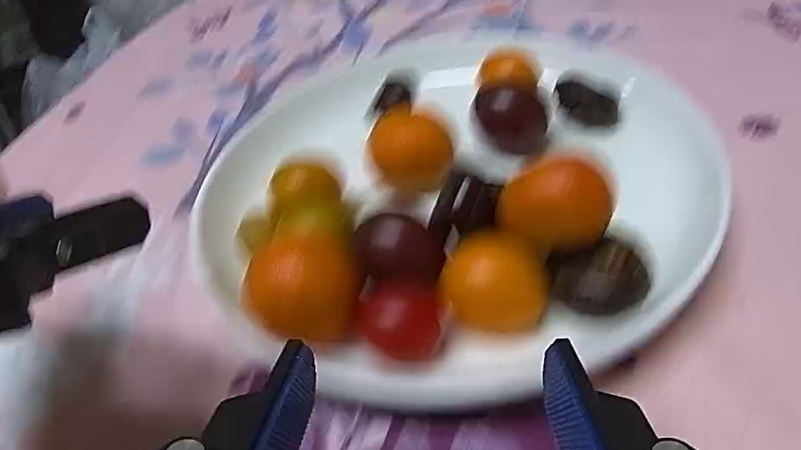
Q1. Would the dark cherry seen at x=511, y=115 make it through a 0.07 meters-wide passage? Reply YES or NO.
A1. YES

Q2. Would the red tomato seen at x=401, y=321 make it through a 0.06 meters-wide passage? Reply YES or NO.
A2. YES

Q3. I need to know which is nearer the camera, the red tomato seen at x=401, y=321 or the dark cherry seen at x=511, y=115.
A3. The red tomato is closer to the camera.

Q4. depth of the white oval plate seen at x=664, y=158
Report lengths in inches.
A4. It's roughly 9.8 inches from the lens.

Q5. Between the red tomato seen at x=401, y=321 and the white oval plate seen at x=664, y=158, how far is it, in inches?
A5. Around 6.3 inches, point to point.

